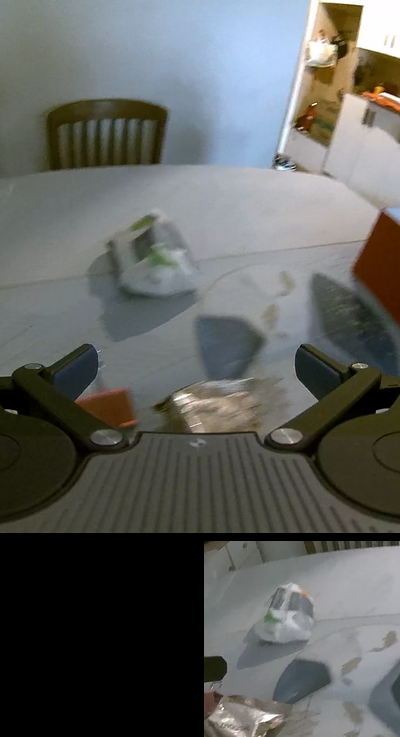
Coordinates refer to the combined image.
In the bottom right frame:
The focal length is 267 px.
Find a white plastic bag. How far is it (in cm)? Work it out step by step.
Pixel: (288, 617)
Edges: (268, 606), (311, 633)
Size in pixels = √((311 - 268)² + (633 - 606)²) = 51 px
Real size ≈ 7.6 cm
Distance from the camera = focal length · real size / size in pixels = 267 · 7.6 / 51 = 39.8 cm
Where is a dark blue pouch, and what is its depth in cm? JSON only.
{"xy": [303, 680], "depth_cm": 33.7}
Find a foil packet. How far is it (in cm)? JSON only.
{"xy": [245, 721], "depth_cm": 26.8}
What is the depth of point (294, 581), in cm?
54.0
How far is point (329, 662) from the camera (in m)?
0.351
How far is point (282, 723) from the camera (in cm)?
29.7
